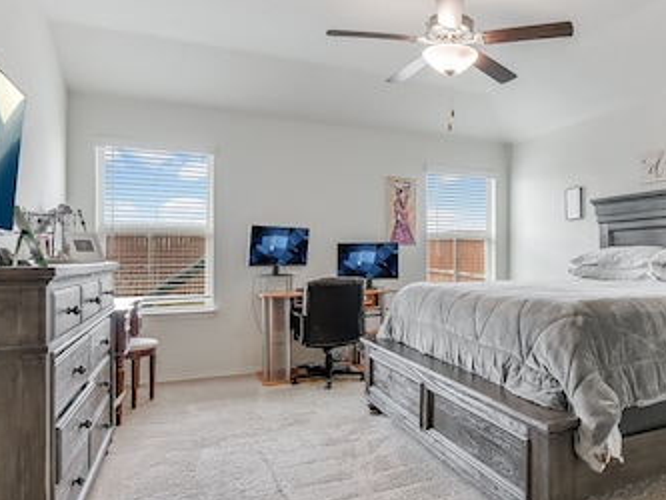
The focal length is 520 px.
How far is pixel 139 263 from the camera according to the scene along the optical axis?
5.27 m

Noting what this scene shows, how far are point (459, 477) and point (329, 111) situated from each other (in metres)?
3.92

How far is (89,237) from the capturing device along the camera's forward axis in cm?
367

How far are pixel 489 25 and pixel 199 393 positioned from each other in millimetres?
3763

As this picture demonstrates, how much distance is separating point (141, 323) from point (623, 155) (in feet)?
14.9

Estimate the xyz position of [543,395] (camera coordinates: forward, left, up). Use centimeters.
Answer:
(199, -86, -60)

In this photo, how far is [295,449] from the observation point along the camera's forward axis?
3201 mm

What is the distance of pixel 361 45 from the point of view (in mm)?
4382

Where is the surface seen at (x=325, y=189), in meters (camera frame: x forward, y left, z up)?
(5.62, 0.02, 0.64)

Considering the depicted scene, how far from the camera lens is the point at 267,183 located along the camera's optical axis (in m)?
5.48

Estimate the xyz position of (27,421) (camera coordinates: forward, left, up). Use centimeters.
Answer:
(185, 89, -52)

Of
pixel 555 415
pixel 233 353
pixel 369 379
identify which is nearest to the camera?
pixel 555 415

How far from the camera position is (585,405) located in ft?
5.89

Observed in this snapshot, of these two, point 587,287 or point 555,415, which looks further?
point 587,287

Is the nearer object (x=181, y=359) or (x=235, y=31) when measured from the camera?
(x=235, y=31)

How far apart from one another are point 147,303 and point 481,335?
3.63 metres

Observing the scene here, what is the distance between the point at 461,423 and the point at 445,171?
4067mm

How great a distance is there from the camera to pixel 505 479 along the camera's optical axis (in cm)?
207

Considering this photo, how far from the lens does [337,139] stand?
223 inches

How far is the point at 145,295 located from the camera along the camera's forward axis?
5249 millimetres

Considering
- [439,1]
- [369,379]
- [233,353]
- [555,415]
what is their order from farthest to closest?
1. [233,353]
2. [369,379]
3. [439,1]
4. [555,415]

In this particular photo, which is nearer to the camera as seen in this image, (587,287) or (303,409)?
(587,287)

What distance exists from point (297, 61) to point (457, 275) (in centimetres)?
299
